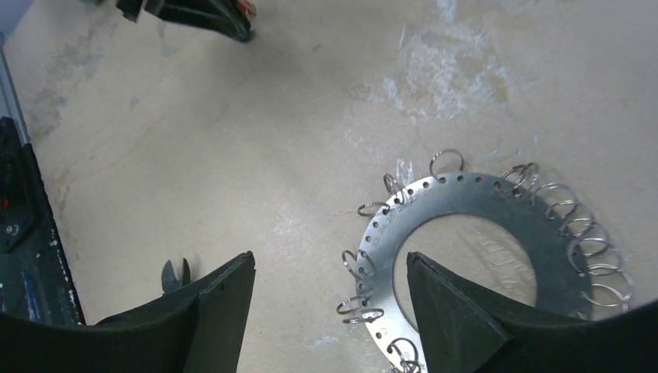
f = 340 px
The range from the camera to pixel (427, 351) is 4.6 inches.
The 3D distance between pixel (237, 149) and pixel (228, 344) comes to 8.8 inches.
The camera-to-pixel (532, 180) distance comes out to 8.2 inches.
